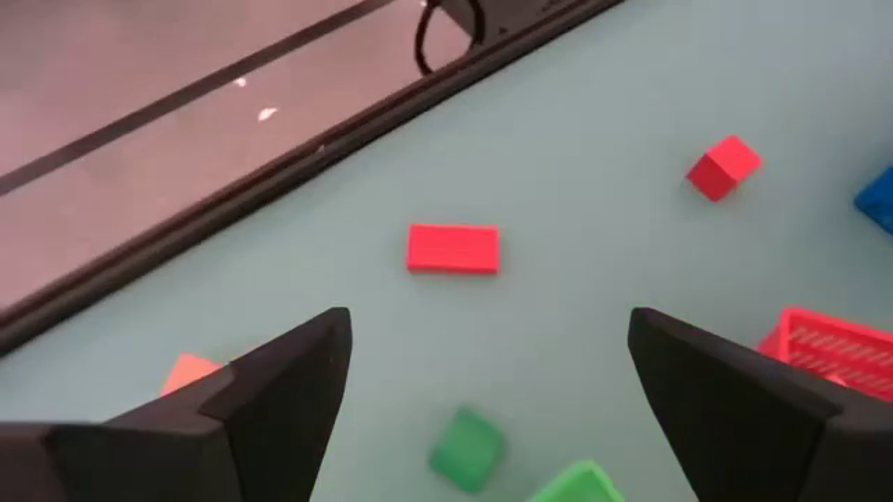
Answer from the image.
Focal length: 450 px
to reach the red block at pixel 727,165 do the jaws go right? Yes
Which horizontal and vertical shift centers the end effector on the green block at pixel 466,453? 0.1 centimeters to the left; 13.0 centimeters down
In the wrist-mounted camera's picture, how far above or below the tool's aim does the red basket at pixel 826,346 appear? 7.5 centimeters down
What side-to-side motion aligns the claw with the red basket at pixel 826,346? 19.5 centimeters to the right
how far do the fingers have to go forward to get to the red block at pixel 727,165 Approx. 21.6 centimeters
Question for the scene: gripper goes 6.1 centimeters ahead in its facing direction — is the green block at pixel 466,453 still beyond it? Yes
What is the remaining forward travel for the fingers to reach the red basket at pixel 826,346? Approx. 11.7 centimeters
